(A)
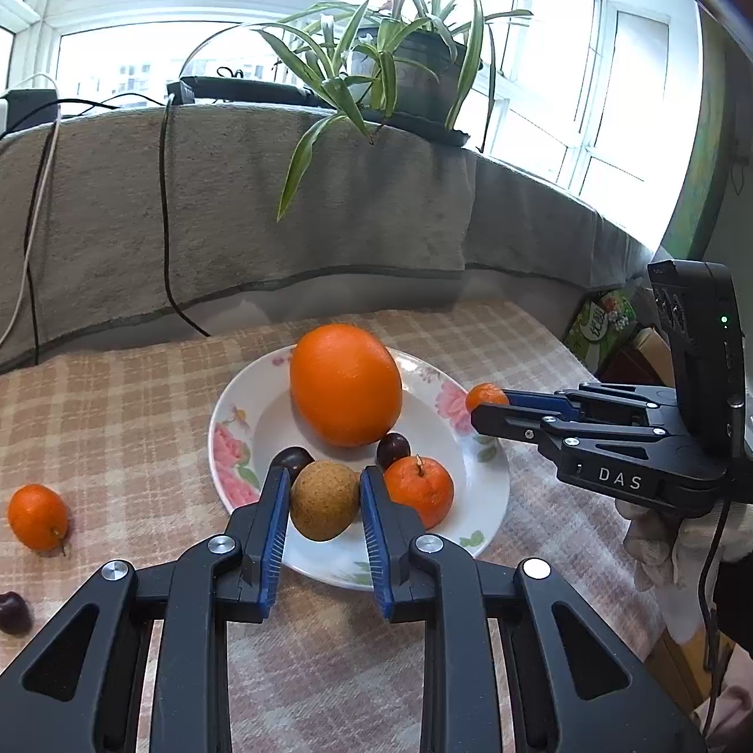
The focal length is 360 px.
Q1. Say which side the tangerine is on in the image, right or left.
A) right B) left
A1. B

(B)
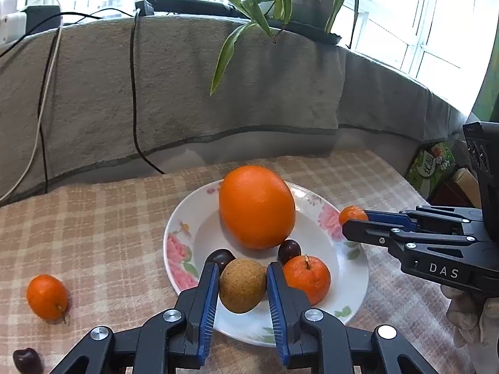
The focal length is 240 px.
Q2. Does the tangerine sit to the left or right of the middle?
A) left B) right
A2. A

